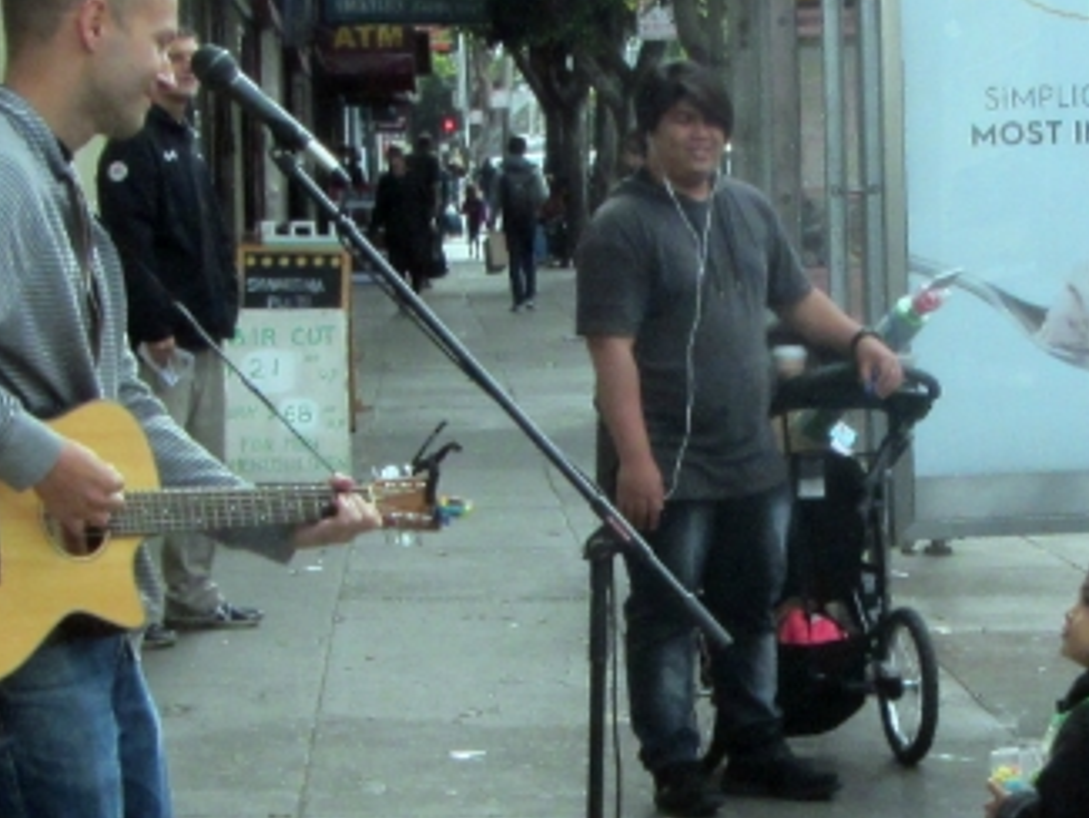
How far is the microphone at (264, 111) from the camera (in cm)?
436.7
